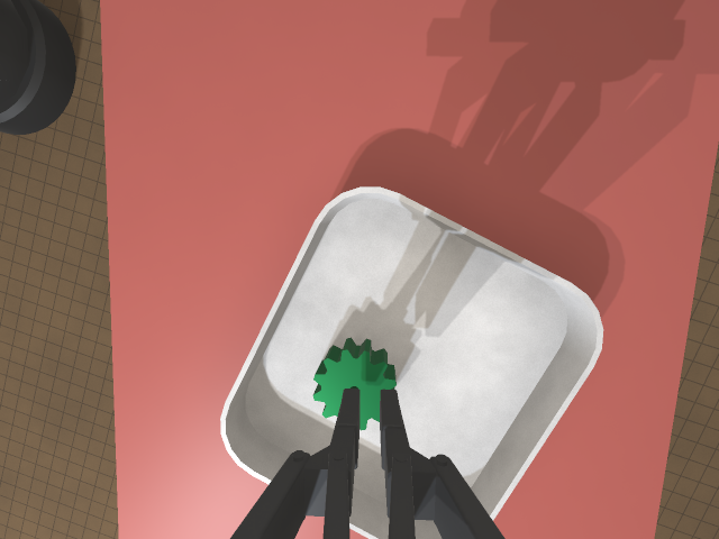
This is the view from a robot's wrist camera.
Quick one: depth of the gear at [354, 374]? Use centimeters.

~19.1 cm

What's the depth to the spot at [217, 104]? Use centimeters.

~20.6 cm

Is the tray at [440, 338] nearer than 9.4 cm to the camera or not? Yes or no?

no

